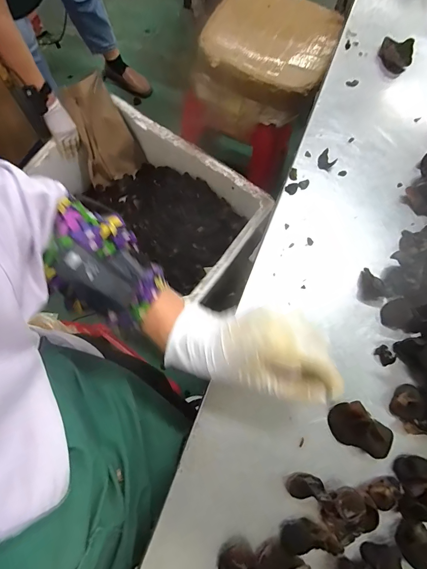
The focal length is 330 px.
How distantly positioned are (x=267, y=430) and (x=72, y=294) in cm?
24.6

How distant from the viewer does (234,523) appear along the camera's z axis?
33.3 cm

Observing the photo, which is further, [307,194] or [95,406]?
[307,194]

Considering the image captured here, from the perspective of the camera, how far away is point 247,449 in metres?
0.351

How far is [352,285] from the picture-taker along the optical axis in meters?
0.413

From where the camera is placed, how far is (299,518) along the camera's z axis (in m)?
0.335

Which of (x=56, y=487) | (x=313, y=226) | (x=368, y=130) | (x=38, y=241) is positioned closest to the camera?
(x=56, y=487)

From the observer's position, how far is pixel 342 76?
1.650 ft

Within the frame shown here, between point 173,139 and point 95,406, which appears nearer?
point 95,406

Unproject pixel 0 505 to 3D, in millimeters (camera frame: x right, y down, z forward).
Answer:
(-124, 129, 192)

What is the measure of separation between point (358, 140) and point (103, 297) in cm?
41.5

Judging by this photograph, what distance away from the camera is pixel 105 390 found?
0.386 m

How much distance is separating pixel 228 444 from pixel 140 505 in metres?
0.126

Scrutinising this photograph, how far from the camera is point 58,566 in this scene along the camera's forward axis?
25.4cm

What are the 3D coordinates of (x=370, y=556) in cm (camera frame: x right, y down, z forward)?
(14.9, 25.8, 32.3)

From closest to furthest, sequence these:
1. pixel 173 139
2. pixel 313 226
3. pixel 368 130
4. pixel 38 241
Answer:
pixel 38 241
pixel 313 226
pixel 368 130
pixel 173 139

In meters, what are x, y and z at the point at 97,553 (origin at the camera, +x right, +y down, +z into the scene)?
(-0.111, 0.257, 0.320)

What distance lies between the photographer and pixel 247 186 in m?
0.981

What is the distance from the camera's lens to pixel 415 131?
0.480 m

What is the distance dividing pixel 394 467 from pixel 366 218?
29.0 cm

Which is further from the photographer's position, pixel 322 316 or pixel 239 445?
pixel 322 316

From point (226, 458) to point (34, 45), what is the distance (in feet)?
4.333

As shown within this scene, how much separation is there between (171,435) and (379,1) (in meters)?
0.745
